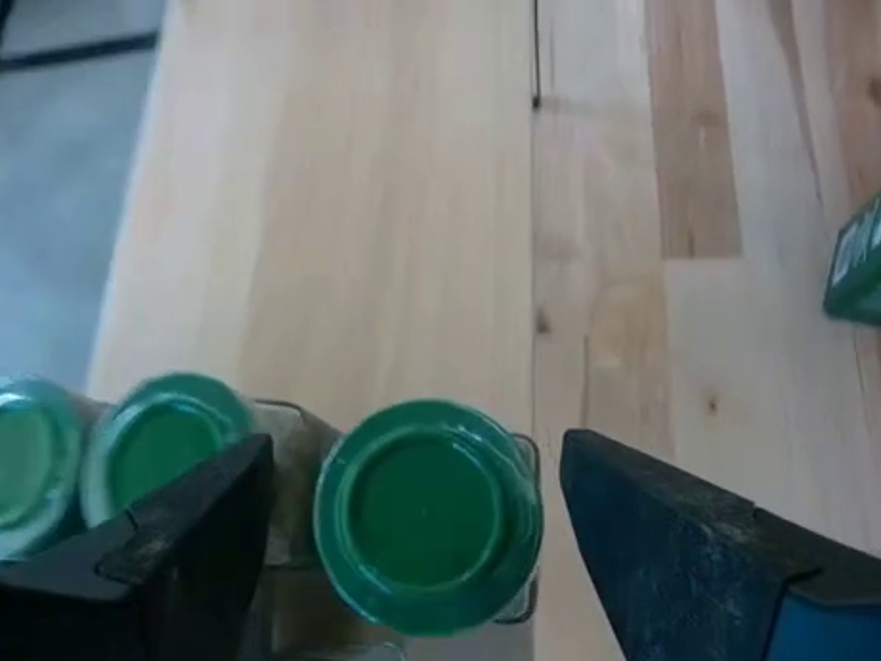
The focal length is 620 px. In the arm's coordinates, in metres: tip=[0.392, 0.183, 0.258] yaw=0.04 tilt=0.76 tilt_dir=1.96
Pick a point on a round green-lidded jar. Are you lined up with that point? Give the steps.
Round green-lidded jar: pixel (427, 511)
Where the gripper would land, going straight down: (430, 463)
Error right in the picture ≈ 0.000 m
Error up in the picture ≈ -0.008 m
Picture right, in the arm's axes = (cos(yaw), sin(yaw)) = (cos(0.04), sin(0.04)) = (0.999, 0.040)
Picture up, in the arm's axes = (-sin(yaw), cos(yaw)) = (-0.040, 0.999)
Move = error right × picture right + error up × picture up = 0.000 × (0.999, 0.040) + (-0.008) × (-0.040, 0.999) = (0.000, -0.008) m
New position = tip + move = (0.392, 0.183) + (0.000, -0.008) = (0.392, 0.175) m
Distance to move = √(0.000² + (-0.008)²) = 0.008 m
Lined up (within 0.02 m)? 0.008 < 0.02, so yes
